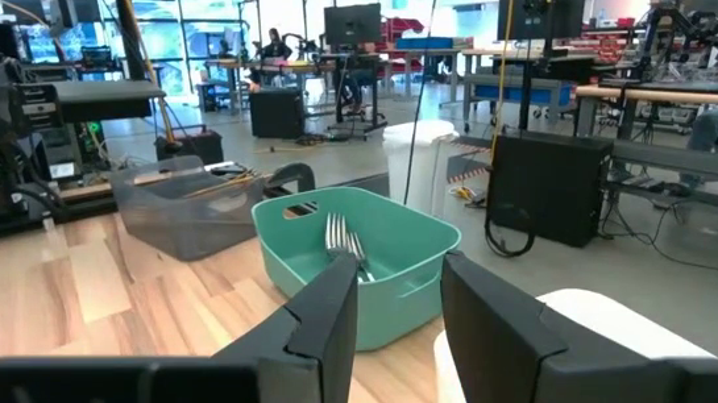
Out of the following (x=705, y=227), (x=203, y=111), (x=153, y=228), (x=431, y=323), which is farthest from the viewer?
(x=203, y=111)

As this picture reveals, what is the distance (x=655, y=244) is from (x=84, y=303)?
2.61 m

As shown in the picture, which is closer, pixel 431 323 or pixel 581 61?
pixel 431 323

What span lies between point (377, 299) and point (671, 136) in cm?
318.9

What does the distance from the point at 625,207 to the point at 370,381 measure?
296.0 centimetres

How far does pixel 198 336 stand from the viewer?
1.268 feet

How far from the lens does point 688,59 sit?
96.76 inches

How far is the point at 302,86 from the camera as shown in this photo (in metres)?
4.71

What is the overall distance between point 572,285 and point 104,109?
1898 mm

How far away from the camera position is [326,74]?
480.3 cm

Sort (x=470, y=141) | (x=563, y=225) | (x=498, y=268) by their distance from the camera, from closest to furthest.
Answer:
(x=498, y=268) → (x=563, y=225) → (x=470, y=141)

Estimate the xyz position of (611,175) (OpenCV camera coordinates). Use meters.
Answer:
(1.404, -0.142, 2.331)

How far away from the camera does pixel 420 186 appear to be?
2.44m

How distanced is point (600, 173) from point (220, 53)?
428.2 cm

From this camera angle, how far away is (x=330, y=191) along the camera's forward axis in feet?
1.68

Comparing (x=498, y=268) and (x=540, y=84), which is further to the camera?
(x=540, y=84)

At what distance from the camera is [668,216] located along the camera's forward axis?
2.58 metres

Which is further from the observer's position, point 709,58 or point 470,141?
point 470,141

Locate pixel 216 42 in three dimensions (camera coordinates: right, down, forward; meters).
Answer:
(-1.646, -1.840, 4.925)

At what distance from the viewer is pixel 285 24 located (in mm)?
5077

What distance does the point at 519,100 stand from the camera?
346.0 cm

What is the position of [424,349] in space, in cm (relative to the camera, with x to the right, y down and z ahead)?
(5.6, 12.5, 36.1)

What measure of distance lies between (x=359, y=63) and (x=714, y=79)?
2.77 m
